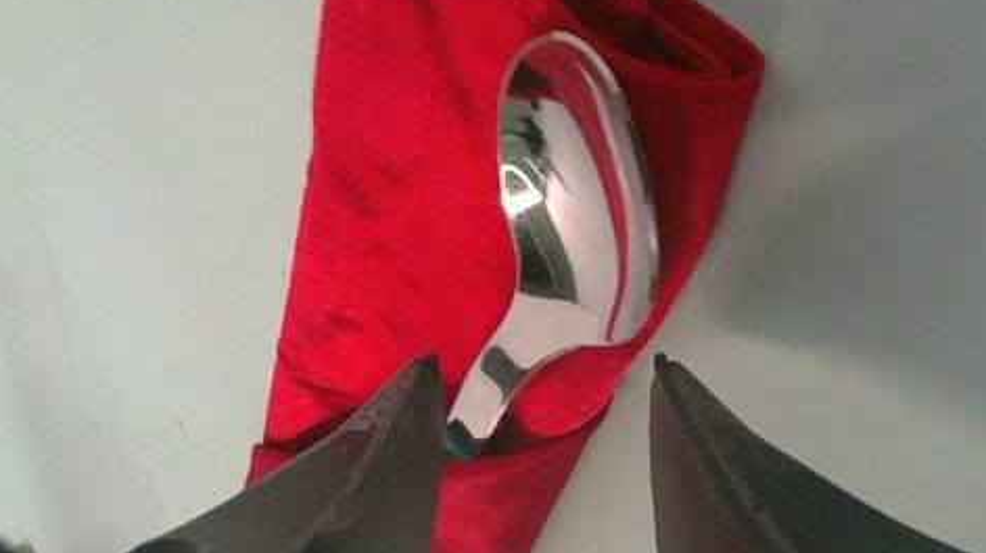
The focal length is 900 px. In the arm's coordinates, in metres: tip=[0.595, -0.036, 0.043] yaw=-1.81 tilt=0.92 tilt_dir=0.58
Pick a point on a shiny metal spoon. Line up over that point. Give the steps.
Shiny metal spoon: at (575, 193)
Going straight down, the gripper lands at: (584, 356)
Gap right in the image ≈ 0.003 m
Gap up in the image ≈ 0.030 m
Image right, in the arm's axes = (cos(yaw), sin(yaw)) = (cos(-1.81), sin(-1.81)) = (-0.237, -0.972)
Image up, in the arm's axes = (-sin(yaw), cos(yaw)) = (0.972, -0.237)
Move = gap right × image right + gap up × image up = 0.003 × (-0.237, -0.972) + 0.030 × (0.972, -0.237) = (0.028, -0.010) m
Goal = tip + move = (0.595, -0.036) + (0.028, -0.010) = (0.623, -0.046) m
Length of the move = √(0.028² + (-0.010)²) = 0.030 m
Lined up already (within 0.02 m)? 0.030 ≥ 0.02, so no
